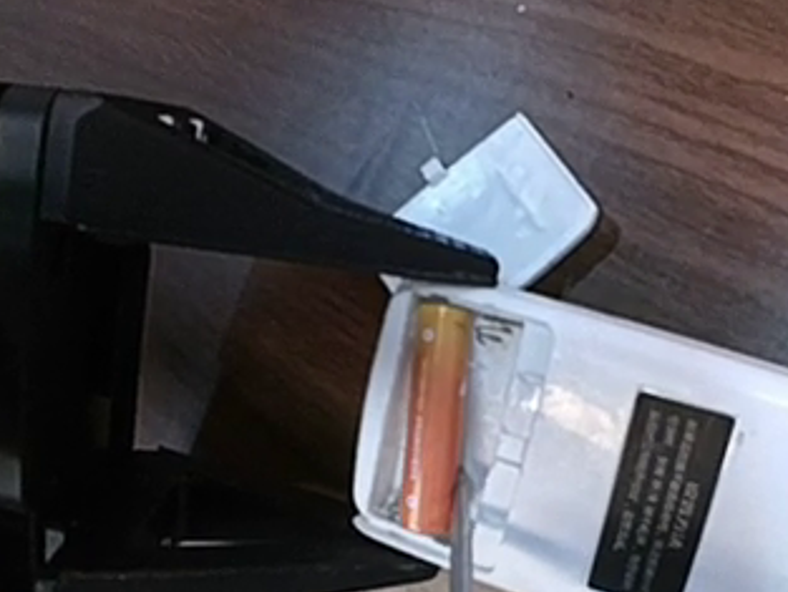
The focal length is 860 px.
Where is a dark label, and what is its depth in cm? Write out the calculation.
Position in the image: (675, 447)
Edges: (613, 489), (705, 516)
Size in pixels = sqrt((705 - 613)^2 + (516 - 489)^2) = 96 px
Real size: about 1.6 cm
Distance from the camera = focal length * real size / size in pixels = 860 * 1.6 / 96 = 14.3 cm
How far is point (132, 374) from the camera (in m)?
0.185
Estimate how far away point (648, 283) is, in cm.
17.6
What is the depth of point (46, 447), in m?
0.139
